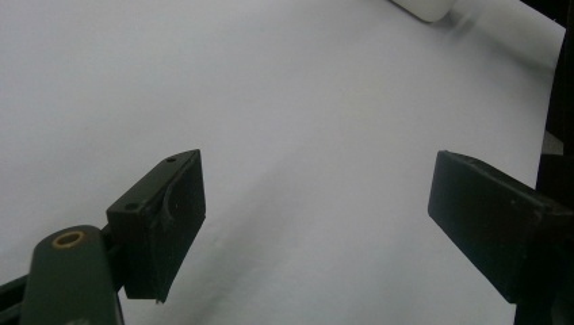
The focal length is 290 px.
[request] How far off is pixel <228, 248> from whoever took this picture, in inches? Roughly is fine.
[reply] Approximately 6 in.
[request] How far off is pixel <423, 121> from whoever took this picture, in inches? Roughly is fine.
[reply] Approximately 9 in.
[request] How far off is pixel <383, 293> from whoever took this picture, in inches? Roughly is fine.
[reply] Approximately 6 in.
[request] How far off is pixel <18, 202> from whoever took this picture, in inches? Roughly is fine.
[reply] Approximately 5 in.
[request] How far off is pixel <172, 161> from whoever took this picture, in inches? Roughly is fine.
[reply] Approximately 4 in.
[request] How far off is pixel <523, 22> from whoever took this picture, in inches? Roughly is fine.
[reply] Approximately 16 in.
